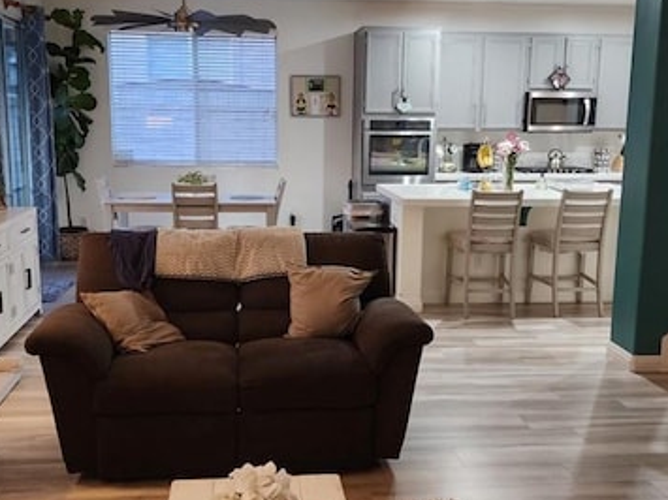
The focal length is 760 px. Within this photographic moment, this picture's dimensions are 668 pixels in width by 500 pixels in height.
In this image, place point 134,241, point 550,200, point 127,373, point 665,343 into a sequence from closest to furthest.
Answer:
point 127,373 < point 134,241 < point 665,343 < point 550,200

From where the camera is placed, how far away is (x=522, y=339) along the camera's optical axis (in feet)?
17.3

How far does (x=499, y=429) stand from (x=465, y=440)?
9.3 inches

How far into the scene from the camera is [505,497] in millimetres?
3078

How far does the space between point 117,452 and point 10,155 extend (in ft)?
14.6

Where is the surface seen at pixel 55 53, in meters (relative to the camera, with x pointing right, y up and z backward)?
(-2.77, 1.96, -7.57)

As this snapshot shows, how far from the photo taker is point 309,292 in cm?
350

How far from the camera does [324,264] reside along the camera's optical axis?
370 cm

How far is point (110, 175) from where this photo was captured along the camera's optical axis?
8150mm

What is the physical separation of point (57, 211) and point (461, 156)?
4324 millimetres

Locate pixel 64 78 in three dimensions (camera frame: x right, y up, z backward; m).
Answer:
(-2.67, 1.71, -7.55)

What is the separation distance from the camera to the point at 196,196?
5.92 m

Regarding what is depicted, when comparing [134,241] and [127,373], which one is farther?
[134,241]

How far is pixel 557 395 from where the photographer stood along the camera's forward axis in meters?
4.22

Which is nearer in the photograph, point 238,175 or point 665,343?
point 665,343

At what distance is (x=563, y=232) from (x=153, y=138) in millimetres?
4520

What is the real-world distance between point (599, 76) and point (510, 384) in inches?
199

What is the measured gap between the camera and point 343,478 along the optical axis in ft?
10.5

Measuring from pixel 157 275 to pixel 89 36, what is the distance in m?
4.86

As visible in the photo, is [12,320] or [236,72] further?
[236,72]

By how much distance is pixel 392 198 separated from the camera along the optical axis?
19.9 ft

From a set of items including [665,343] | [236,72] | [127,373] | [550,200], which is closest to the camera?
[127,373]

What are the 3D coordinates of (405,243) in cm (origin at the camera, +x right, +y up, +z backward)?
(54, 5, -581)
